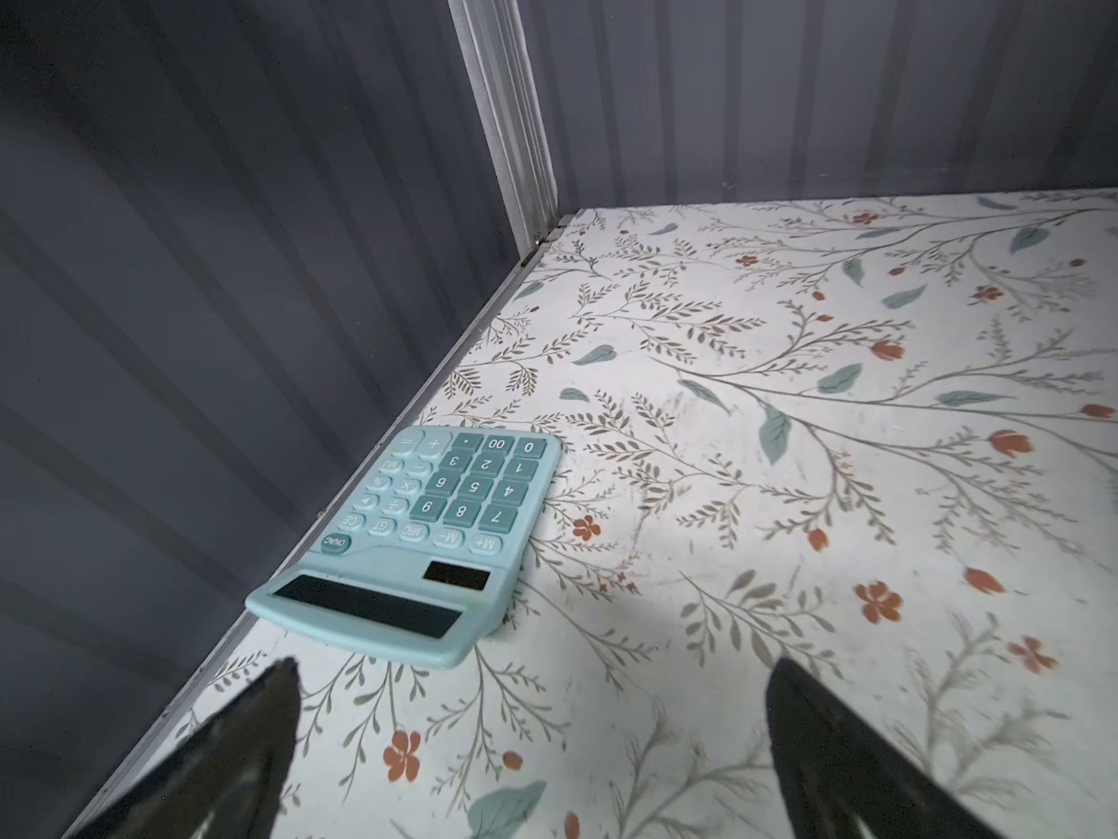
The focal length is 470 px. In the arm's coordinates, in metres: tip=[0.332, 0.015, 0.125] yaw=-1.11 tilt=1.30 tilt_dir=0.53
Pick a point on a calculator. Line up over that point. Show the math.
Calculator: at (433, 522)
Where the gripper would land: (609, 813)
Offset right in the picture ≈ -0.075 m
Offset up in the picture ≈ 0.117 m
Picture right, in the arm's axes = (cos(yaw), sin(yaw)) = (cos(-1.11), sin(-1.11)) = (0.445, -0.896)
Picture up, in the arm's axes = (-sin(yaw), cos(yaw)) = (0.896, 0.445)
Move = offset right * picture right + offset up * picture up = -0.075 * (0.445, -0.896) + 0.117 * (0.896, 0.445) = (0.071, 0.119) m
Goal = tip + move = (0.332, 0.015) + (0.071, 0.119) = (0.403, 0.134) m
Length of the move = sqrt(0.071^2 + 0.119^2) = 0.139 m
Lined up to begin with (within 0.02 m)? 0.139 >= 0.02, so no
